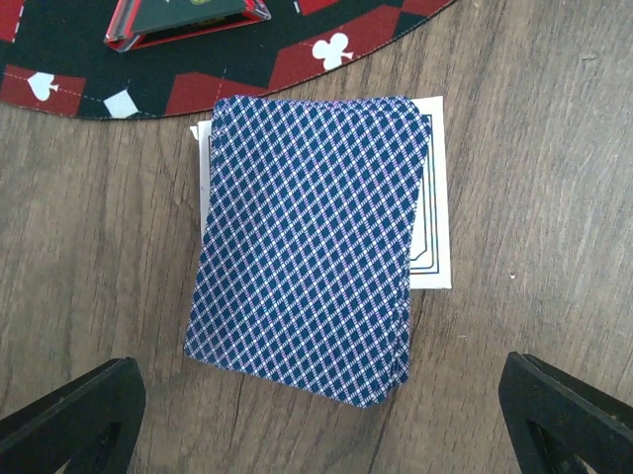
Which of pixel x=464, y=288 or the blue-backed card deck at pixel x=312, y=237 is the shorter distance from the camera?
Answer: The blue-backed card deck at pixel x=312, y=237
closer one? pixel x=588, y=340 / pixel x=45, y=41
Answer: Pixel x=588, y=340
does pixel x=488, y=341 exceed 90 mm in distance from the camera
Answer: Yep
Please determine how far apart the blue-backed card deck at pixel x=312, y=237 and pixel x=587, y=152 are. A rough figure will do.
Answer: About 106 mm
